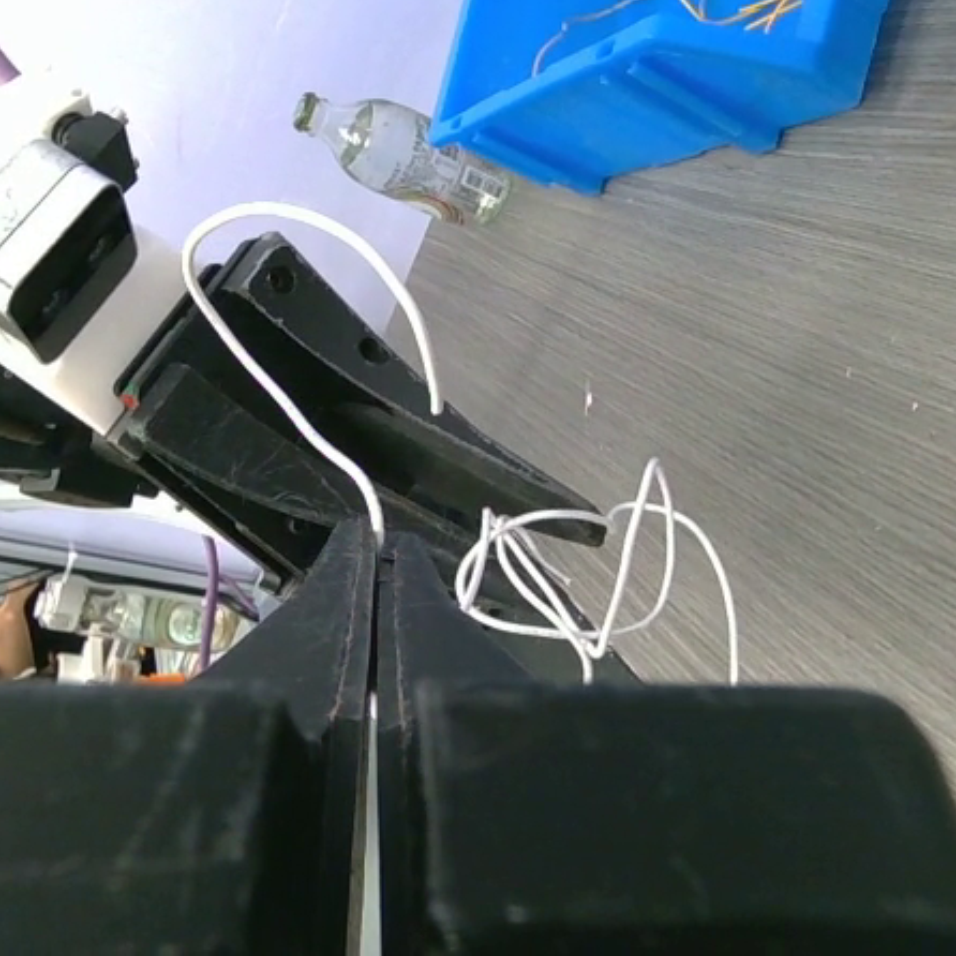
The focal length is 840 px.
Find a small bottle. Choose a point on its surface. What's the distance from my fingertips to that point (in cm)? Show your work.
Where the fingertips would meet: at (377, 542), depth ~ 14.9 cm
Small bottle: at (378, 140), depth ~ 59.6 cm
Ahead = object depth - fingertip depth = 59.6 - 14.9 = 44.7 cm
Right of the fingertips ~ -0.8 cm
Down from the fingertips ~ -23.2 cm
Straight-line distance = sqrt(ahead**2 + right**2 + down**2) = sqrt(44.7**2 + (-0.8)**2 + (-23.2)**2) = 50.4 cm
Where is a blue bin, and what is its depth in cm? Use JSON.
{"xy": [650, 86], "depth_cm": 37.9}
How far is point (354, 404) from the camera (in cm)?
23.9
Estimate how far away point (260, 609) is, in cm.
88.4
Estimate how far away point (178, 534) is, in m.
0.891
